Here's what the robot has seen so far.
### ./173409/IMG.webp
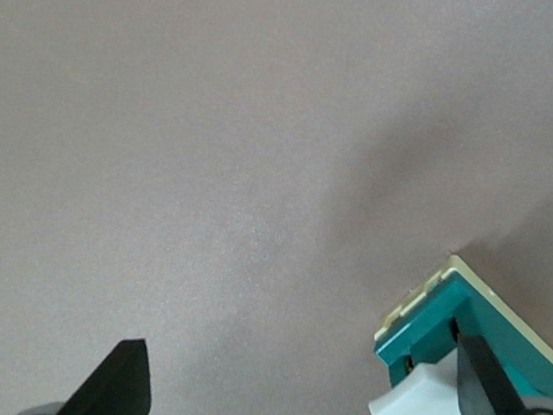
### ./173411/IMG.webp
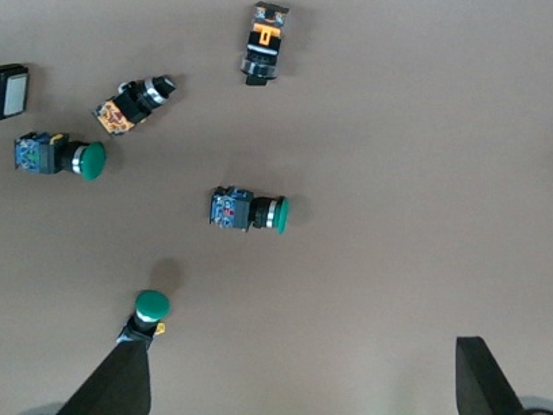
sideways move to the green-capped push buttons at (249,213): Left by 0.076 m
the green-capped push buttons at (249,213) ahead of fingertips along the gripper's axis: 0.376 m
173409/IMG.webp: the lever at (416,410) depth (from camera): 0.163 m
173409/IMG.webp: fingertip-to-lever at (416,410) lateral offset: Right by 0.036 m
